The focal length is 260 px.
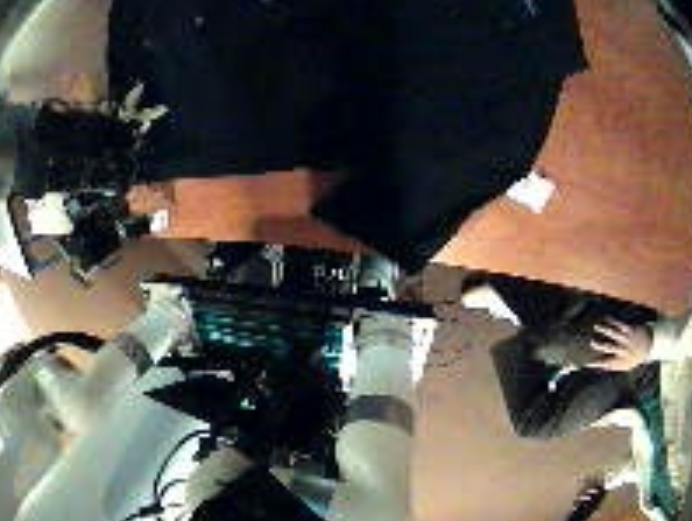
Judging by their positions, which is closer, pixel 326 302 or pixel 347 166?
pixel 347 166

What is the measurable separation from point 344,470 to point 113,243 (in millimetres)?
385

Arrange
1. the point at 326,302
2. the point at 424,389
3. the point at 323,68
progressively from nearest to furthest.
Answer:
the point at 323,68, the point at 326,302, the point at 424,389

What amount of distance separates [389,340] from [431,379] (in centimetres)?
116.6

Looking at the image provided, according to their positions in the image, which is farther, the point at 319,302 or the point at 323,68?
the point at 319,302

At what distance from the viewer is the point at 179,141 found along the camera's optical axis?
28.8 centimetres

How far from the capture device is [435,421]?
57.74 inches

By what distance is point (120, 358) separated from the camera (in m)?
0.323

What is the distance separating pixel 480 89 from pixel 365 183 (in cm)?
15.6

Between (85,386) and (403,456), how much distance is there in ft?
1.565

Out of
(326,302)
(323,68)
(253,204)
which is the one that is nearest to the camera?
(323,68)

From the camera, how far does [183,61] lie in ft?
0.784

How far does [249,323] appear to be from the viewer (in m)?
0.465

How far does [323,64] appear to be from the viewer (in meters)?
0.236

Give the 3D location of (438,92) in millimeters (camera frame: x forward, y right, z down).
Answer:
(237, 97, -164)

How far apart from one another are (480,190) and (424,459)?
210.3 centimetres

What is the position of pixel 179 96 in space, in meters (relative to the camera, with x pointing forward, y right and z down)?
(0.260, -0.193, -0.216)

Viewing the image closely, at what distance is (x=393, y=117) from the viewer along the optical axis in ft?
0.834

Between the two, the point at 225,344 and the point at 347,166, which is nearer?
the point at 347,166

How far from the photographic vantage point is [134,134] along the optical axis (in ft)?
0.763

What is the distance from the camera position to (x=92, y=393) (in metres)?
0.255

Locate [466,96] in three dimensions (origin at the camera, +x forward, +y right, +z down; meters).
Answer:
(0.234, 0.125, -0.161)

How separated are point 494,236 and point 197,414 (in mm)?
526
